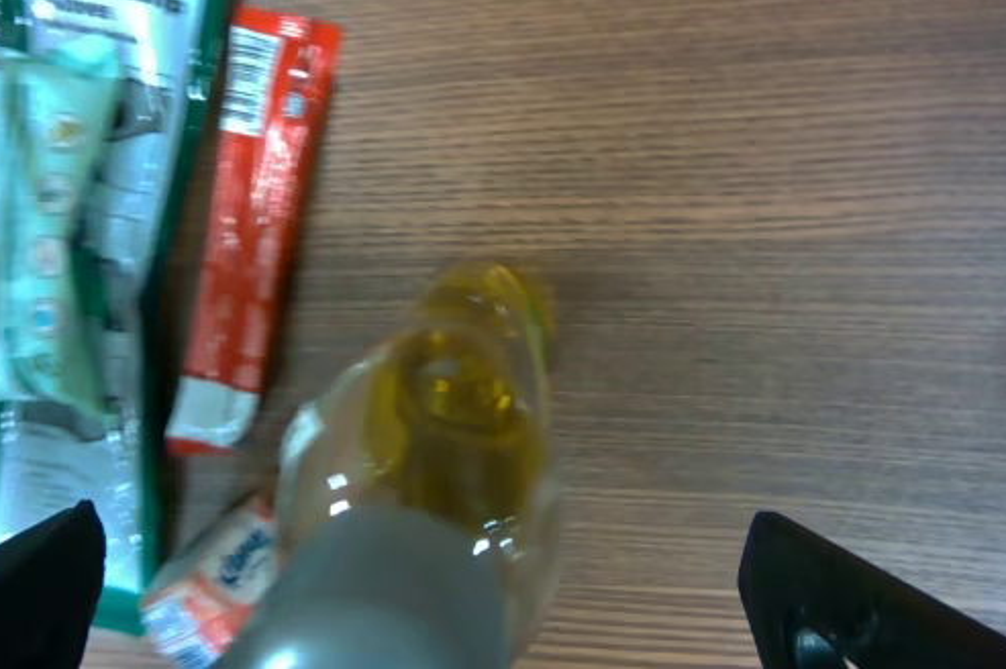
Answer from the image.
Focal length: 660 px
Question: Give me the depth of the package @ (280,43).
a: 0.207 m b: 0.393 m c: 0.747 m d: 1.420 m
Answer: a: 0.207 m

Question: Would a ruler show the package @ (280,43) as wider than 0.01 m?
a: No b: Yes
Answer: b: Yes

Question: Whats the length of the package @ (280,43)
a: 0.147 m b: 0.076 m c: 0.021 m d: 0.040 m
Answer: a: 0.147 m

